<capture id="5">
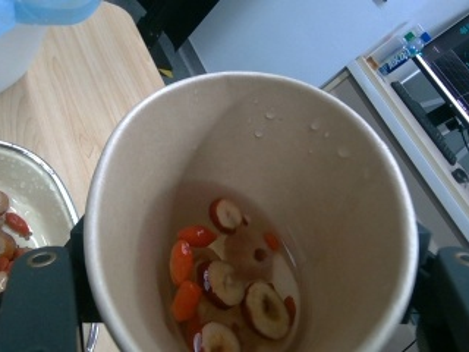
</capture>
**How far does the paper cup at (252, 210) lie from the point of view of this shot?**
14.6 cm

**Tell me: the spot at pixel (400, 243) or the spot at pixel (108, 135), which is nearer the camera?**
The spot at pixel (400, 243)

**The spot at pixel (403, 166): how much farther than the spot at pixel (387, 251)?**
123.0 cm

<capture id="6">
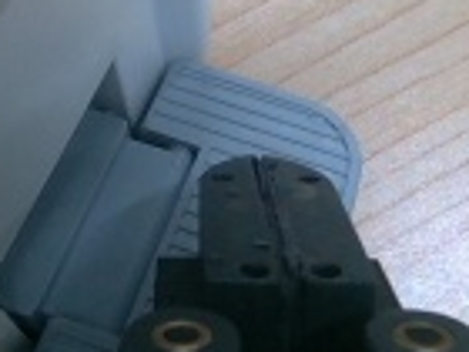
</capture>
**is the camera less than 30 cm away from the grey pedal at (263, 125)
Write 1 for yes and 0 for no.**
1

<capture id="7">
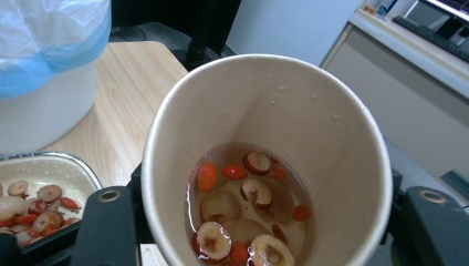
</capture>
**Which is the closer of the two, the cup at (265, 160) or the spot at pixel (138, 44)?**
The cup at (265, 160)

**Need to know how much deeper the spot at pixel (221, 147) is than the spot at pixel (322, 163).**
3.0 cm

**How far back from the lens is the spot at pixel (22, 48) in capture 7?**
21.7 cm

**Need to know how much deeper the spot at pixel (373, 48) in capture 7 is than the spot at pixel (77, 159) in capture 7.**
99.6 cm

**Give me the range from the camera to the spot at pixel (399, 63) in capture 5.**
142.7 cm

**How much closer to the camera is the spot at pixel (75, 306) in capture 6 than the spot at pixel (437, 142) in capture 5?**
136.5 cm

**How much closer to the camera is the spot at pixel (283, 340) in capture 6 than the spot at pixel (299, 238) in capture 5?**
5.4 cm

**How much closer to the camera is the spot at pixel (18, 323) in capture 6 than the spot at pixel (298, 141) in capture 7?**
2.7 cm

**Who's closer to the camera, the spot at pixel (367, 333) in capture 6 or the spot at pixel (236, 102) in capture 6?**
The spot at pixel (367, 333) in capture 6

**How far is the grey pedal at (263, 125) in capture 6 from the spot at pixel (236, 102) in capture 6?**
1.3 cm

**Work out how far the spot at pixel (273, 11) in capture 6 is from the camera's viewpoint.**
16.1 cm

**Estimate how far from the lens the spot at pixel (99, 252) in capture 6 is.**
10.4 cm

